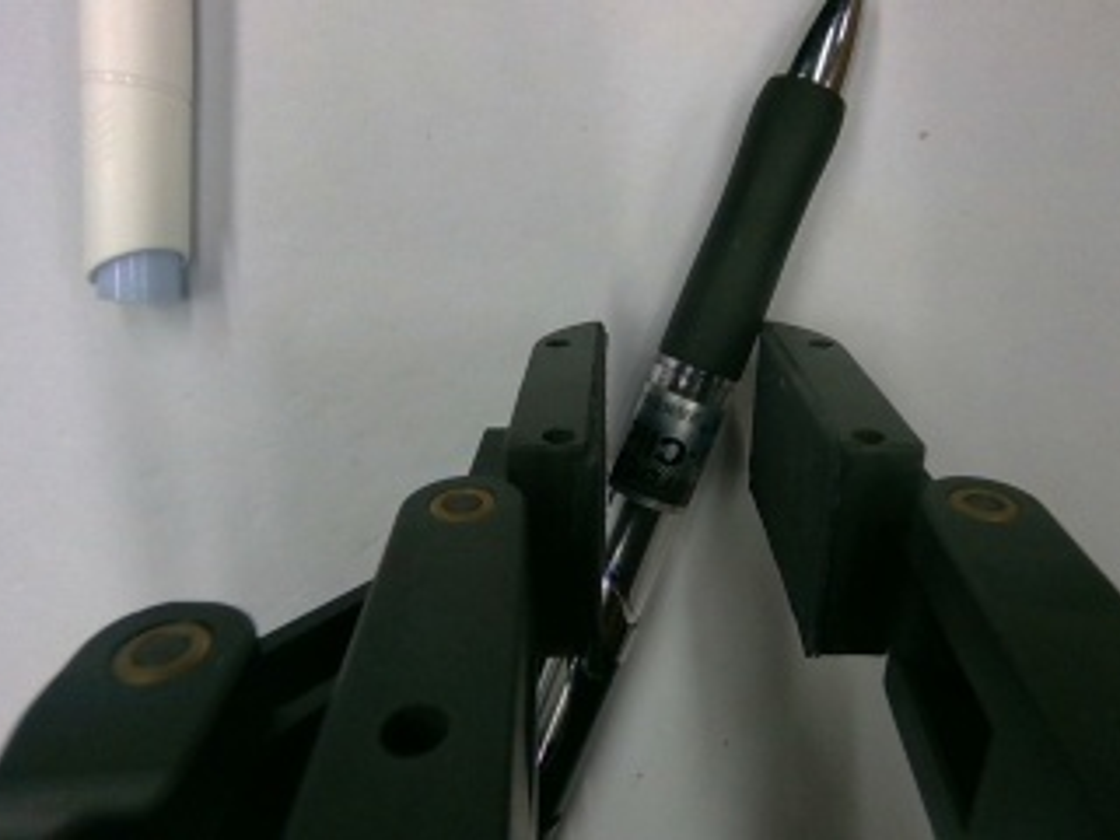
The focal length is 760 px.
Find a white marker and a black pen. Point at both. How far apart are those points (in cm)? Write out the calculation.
White marker: pixel (127, 229), depth ≈ 10.4 cm
Black pen: pixel (792, 131), depth ≈ 10.0 cm
Difference across the image ≈ 9.1 cm
Depth difference = 10.4 - 10.0 = 0.4 cm
Total distance = sqrt(difference across the image^2 + depth difference^2) = sqrt(9.1^2 + 0.4^2) = 9.1 cm
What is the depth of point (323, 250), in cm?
11.4
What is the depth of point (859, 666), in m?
0.12
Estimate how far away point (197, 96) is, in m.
0.11
